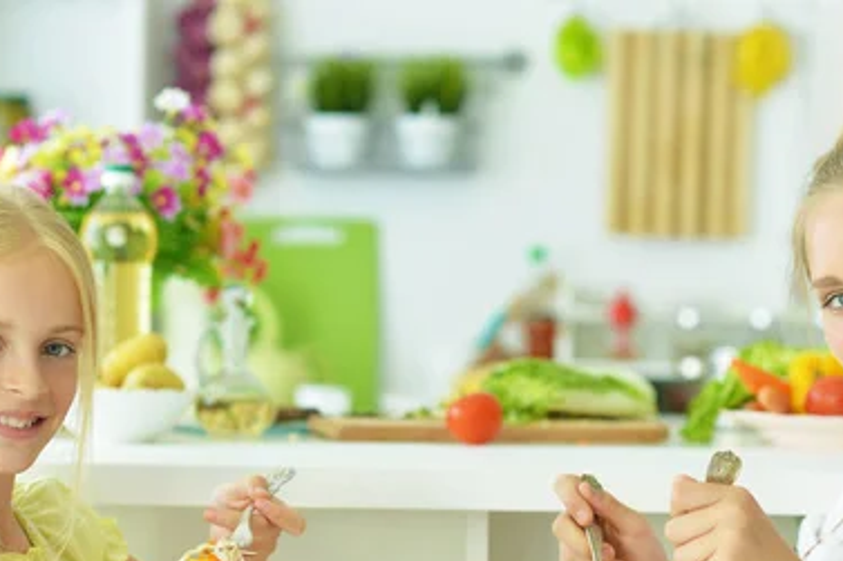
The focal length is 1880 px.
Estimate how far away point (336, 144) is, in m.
4.906
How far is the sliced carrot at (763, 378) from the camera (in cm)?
240.6
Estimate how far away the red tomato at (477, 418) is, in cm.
227.0
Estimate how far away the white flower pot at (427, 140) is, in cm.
489.1
